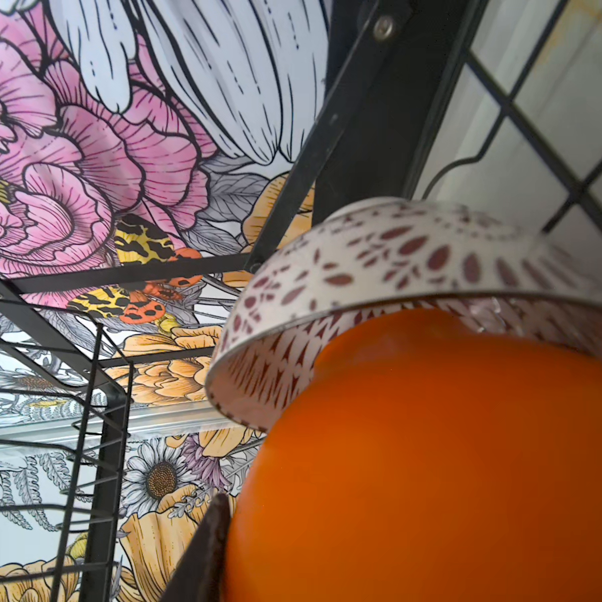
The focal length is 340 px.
left or right of the gripper, the white maroon-patterned ceramic bowl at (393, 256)? Answer in JSON.
=> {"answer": "right"}
